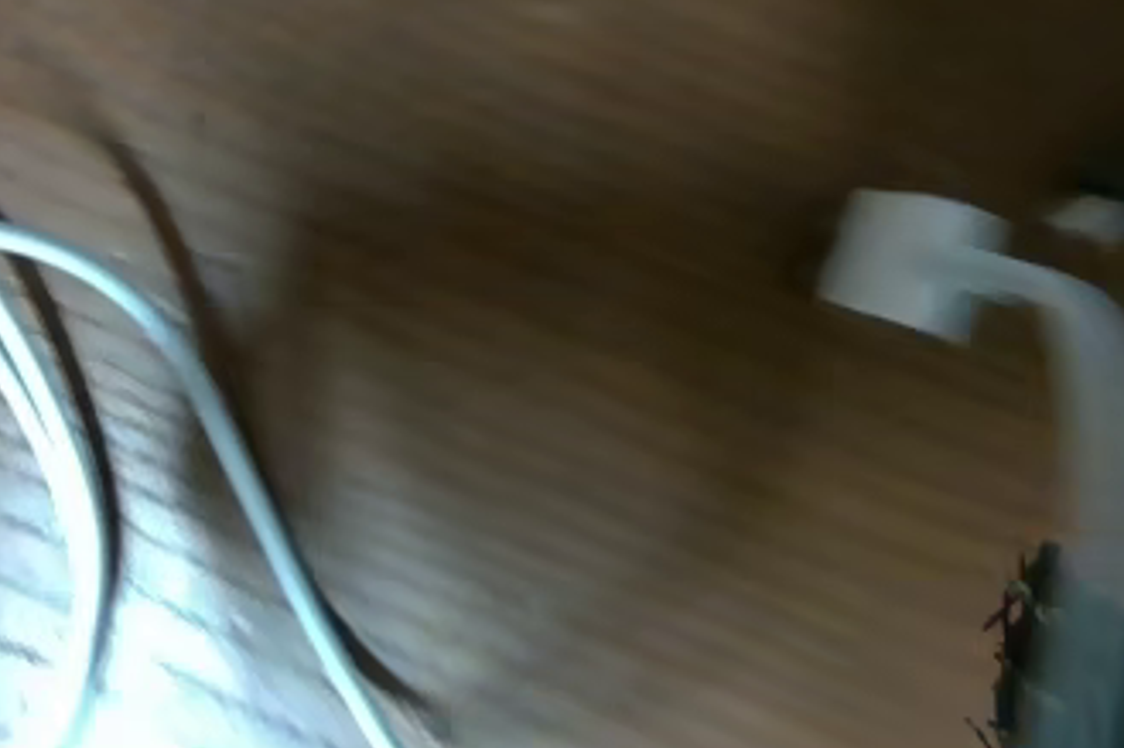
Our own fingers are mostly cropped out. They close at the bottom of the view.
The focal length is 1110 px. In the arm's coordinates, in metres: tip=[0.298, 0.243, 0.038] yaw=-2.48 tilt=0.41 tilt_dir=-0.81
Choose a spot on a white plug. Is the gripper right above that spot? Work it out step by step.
White plug: pixel (889, 281)
Where the gripper would land: (430, 577)
Error right in the image ≈ 0.058 m
Error up in the image ≈ 0.039 m
Image right, in the arm's axes = (cos(yaw), sin(yaw)) = (cos(-2.48), sin(-2.48)) = (-0.789, -0.614)
Image up, in the arm's axes = (-sin(yaw), cos(yaw)) = (0.614, -0.789)
Move = error right * image right + error up * image up = 0.058 * (-0.789, -0.614) + 0.039 * (0.614, -0.789) = (-0.022, -0.066) m
Goal = tip + move = (0.298, 0.243) + (-0.022, -0.066) = (0.276, 0.177) m
Length of the move = sqrt((-0.022)^2 + (-0.066)^2) = 0.070 m
Lined up (within 0.02 m)? 0.070 >= 0.02, so no
